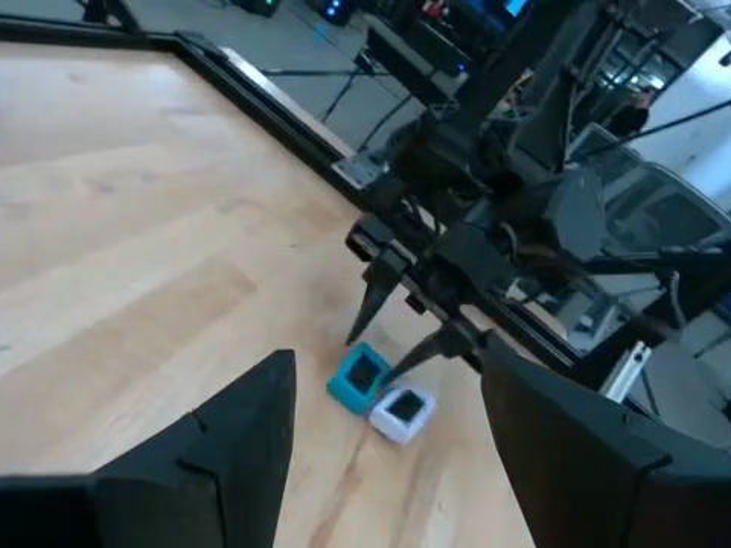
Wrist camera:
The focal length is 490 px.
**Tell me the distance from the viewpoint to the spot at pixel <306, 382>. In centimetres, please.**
38.1 cm

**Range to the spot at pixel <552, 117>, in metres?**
0.473 m

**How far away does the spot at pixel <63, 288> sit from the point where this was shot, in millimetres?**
306 mm

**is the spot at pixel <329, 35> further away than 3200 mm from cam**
yes

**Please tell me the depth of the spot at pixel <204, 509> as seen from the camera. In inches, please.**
2.1 in

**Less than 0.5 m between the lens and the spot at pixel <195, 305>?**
yes

